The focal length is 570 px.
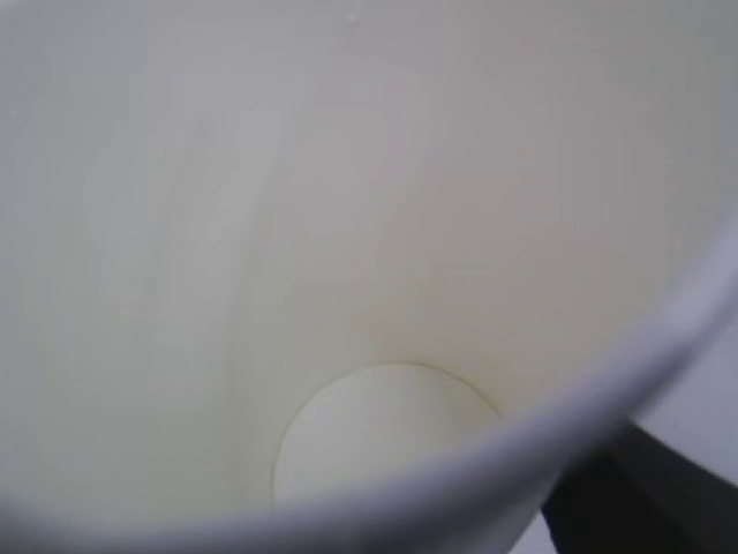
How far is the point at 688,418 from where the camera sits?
25.9cm

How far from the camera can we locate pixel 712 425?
256mm

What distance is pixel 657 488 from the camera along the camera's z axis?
0.070 metres

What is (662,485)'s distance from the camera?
70 mm

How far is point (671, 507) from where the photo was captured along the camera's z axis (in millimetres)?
66

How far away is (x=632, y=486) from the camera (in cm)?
7.2

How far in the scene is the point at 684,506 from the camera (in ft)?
0.216
